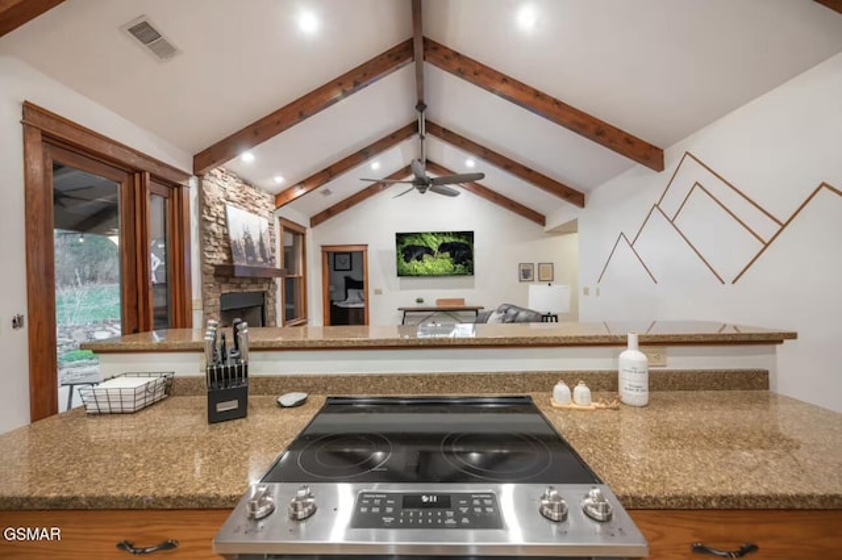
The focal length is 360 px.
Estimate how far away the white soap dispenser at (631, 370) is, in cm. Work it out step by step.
Edge pixels: (633, 332), (633, 406)
Real size: about 23.9 cm
Apparent size = 406 - 332 = 74 px
Distance from the camera = focal length * real size / apparent size = 360 * 23.9 / 74 = 116.3 cm
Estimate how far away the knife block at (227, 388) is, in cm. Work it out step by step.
Edge pixels: (227, 364), (227, 421)
Real size: about 17.9 cm
Apparent size = 421 - 364 = 57 px
Distance from the camera = focal length * real size / apparent size = 360 * 17.9 / 57 = 113.1 cm
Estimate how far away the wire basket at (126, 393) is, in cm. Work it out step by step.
Edge pixels: (79, 394), (170, 392)
Real size: about 30.6 cm
Apparent size = sqrt((170 - 79)^2 + (394 - 392)^2) = 91 px
Distance from the camera = focal length * real size / apparent size = 360 * 30.6 / 91 = 121.1 cm
